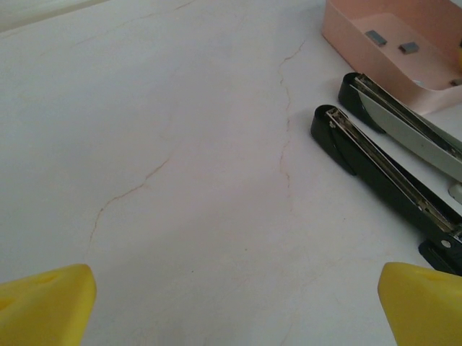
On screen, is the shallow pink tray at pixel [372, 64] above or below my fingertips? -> above
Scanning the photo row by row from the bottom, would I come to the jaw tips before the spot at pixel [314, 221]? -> yes
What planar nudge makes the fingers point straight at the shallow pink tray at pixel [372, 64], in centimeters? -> right: 14.5cm, up: 4.6cm
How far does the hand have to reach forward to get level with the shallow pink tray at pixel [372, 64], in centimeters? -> 24.9cm
